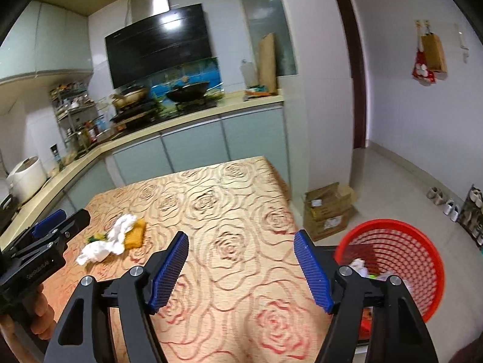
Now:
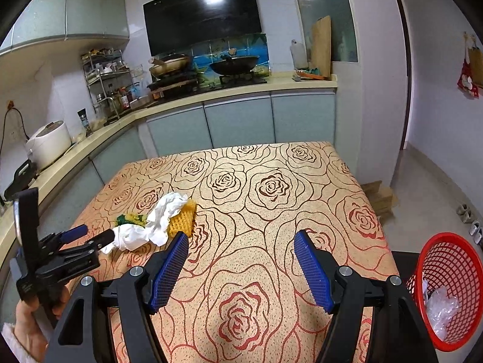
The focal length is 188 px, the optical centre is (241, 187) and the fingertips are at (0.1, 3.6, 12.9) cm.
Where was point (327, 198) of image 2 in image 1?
[247, 205]
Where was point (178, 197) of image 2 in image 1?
[130, 217]
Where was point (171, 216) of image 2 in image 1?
[125, 232]
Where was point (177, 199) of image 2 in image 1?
[130, 218]
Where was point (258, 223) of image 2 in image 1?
[190, 232]
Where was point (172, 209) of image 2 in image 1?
[125, 226]
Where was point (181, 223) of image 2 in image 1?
[133, 237]
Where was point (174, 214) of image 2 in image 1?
[127, 230]
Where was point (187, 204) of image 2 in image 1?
[138, 222]
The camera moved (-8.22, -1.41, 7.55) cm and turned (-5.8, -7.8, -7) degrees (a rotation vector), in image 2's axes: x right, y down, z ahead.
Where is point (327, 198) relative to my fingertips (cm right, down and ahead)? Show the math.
Match in image 1: (247, 205)
Lens distortion: too large to triangulate
Depth ≈ 28.4 cm
Right of the camera ≈ 14.2 cm
Down from the camera ≈ 1.8 cm
From the fingertips = (right, down, depth) - fingertips = (14.2, 1.8, 28.4) - (0.1, 3.6, 12.9) = (14.1, -1.8, 15.5) cm
If I closed now, would that point be between the fingertips? no
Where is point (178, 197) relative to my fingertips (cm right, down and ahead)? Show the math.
Match in image 1: (130, 217)
Lens distortion: too large to triangulate
Depth ≈ 27.8 cm
Right of the camera ≈ -9.7 cm
Down from the camera ≈ 1.5 cm
From the fingertips = (right, down, depth) - fingertips = (-9.7, 1.5, 27.8) - (0.1, 3.6, 12.9) = (-9.8, -2.1, 14.9) cm
If I closed now, would that point be between the fingertips? no
